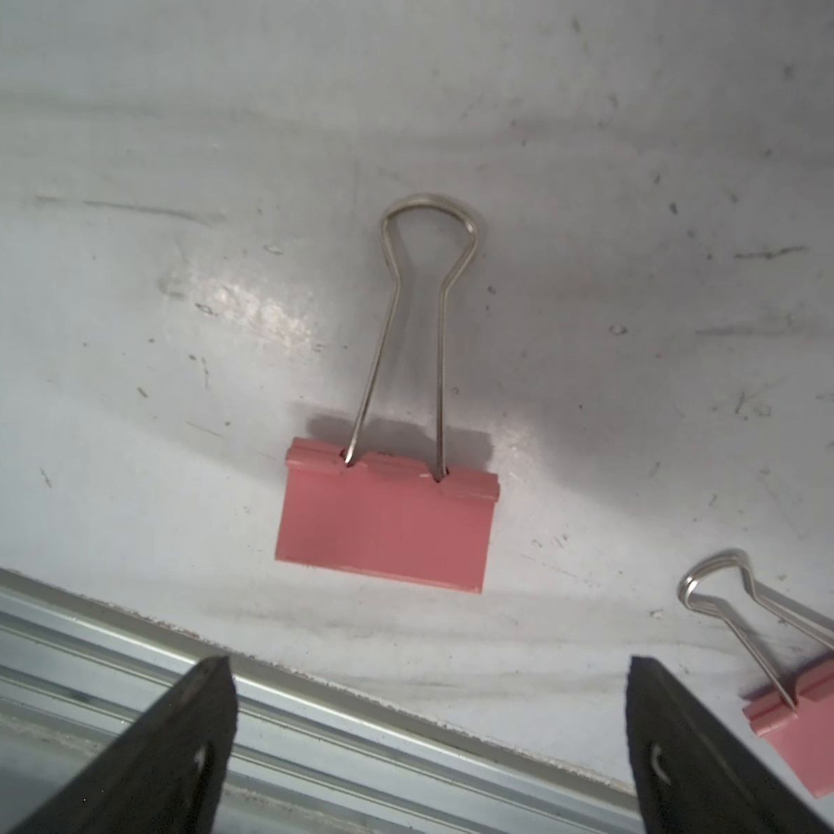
In gripper coordinates, the offset from the fingertips to the salmon-pink binder clip located at [386, 530] is 1cm left, 2cm up and 3cm forward.
